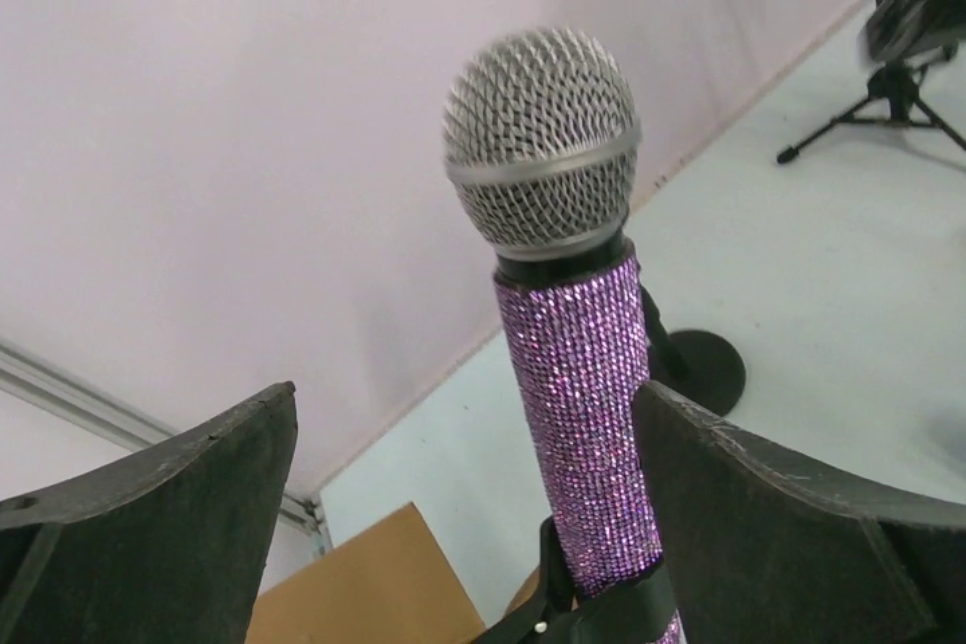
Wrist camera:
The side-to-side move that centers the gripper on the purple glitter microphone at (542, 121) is 0.02 m right.
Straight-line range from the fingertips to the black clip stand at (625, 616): 0.10 m.
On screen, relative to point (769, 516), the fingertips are higher.
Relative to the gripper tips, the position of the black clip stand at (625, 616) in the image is lower.
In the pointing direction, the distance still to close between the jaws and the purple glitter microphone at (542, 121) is 0.04 m.
